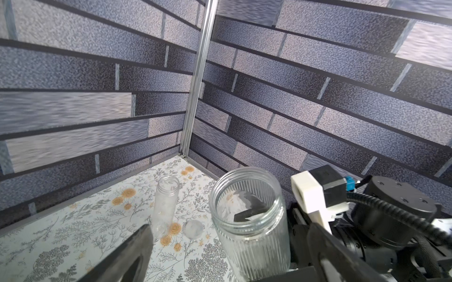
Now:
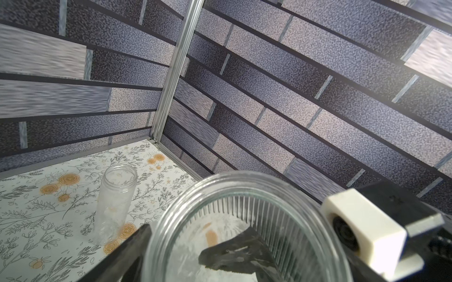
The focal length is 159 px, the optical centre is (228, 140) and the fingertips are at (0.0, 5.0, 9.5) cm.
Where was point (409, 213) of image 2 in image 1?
[329, 178]
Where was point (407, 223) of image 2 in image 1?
[325, 183]
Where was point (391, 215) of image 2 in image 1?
[318, 180]
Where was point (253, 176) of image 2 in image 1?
[253, 168]
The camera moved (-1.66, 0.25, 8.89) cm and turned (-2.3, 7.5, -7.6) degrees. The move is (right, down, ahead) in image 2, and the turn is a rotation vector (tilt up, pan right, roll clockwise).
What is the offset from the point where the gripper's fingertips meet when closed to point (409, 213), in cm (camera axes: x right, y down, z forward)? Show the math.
Same point in image 1: (329, 178)
Lens distortion: small
Corrected for the turn = (329, 178) rotated by (2.3, -7.5, 7.6) degrees = (296, 180)
Parallax in x = 296 − 409 = -113 px
Pixels from centre = 296 − 228 = 68 px
Depth = (focal length × move right − pixels from centre × move ahead) ÷ parallax = (159 × (-1.66) − 68 × 8.89) ÷ (-113) = (-263.94 − 604.52) ÷ (-113) = -868.46 ÷ (-113) = 7.7 cm
Right of the camera ≈ 8.8 cm
Down from the camera ≈ 3.3 cm
From the fingertips = (right, down, depth) − fingertips = (8.8, 3.3, 7.7) − (0.0, 5.0, 9.5) = (8.8, -1.7, -1.8) cm
Would the fingertips close on that exact spot? no
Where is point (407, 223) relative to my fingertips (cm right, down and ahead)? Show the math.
Same point in image 1: (325, 183)
Lens distortion: small
Corrected for the turn = (325, 183) rotated by (2.3, -7.5, 7.6) degrees = (292, 184)
Parallax in x = 292 − 407 = -115 px
Pixels from centre = 292 − 228 = 64 px
Depth = (focal length × move right − pixels from centre × move ahead) ÷ parallax = (159 × (-1.66) − 64 × 8.89) ÷ (-115) = (-263.94 − 568.96) ÷ (-115) = -832.9 ÷ (-115) = 7.2 cm
Right of the camera ≈ 8.2 cm
Down from the camera ≈ 3.6 cm
From the fingertips = (right, down, depth) − fingertips = (8.2, 3.6, 7.2) − (0.0, 5.0, 9.5) = (8.2, -1.4, -2.3) cm
Would the fingertips close on that exact spot? no
